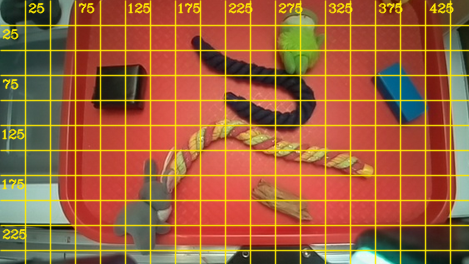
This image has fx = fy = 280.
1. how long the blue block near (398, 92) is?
60 millimeters
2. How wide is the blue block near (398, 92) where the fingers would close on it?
33 millimeters
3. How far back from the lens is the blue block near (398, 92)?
280 millimeters
